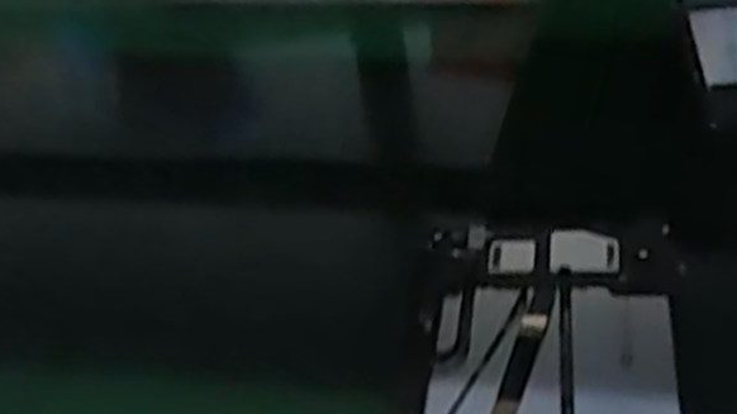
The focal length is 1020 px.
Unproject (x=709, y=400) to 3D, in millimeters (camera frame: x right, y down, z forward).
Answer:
(180, 103, 525)

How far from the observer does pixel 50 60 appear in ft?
4.343

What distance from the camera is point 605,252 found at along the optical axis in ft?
2.022

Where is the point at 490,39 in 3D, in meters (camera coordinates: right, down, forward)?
(0.129, -0.176, 1.058)

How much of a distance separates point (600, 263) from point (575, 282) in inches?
0.86

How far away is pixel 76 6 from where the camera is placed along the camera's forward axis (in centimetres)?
131.3

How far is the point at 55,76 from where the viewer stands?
1.333m

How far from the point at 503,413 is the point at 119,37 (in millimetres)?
964

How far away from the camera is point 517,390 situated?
53.8 cm

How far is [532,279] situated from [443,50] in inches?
20.30

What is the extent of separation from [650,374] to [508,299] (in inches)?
3.91

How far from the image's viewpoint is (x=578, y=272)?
60.5 cm

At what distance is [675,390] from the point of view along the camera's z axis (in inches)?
20.51

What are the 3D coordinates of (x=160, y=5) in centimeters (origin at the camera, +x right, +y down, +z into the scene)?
(-26.8, -26.2, 135.3)

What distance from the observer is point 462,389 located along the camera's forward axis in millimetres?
545

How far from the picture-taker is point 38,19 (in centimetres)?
129.9
